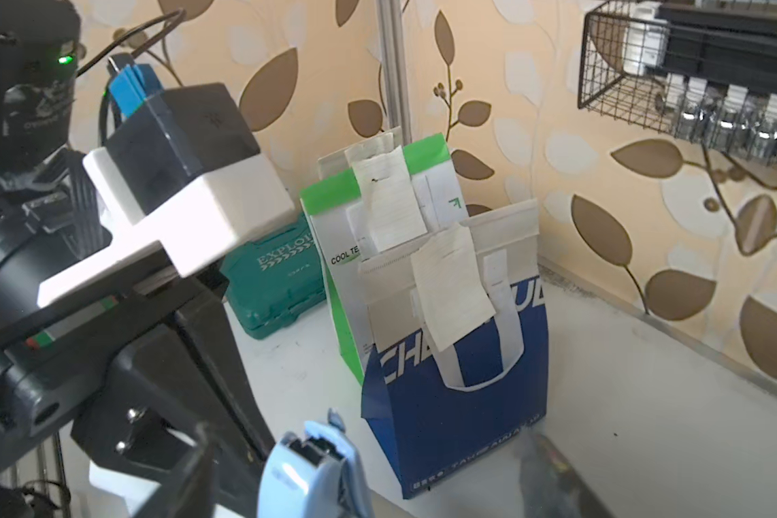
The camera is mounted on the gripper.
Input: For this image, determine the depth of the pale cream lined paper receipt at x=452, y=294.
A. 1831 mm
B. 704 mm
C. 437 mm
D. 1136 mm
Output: C
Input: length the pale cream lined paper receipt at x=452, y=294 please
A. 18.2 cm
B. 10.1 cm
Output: B
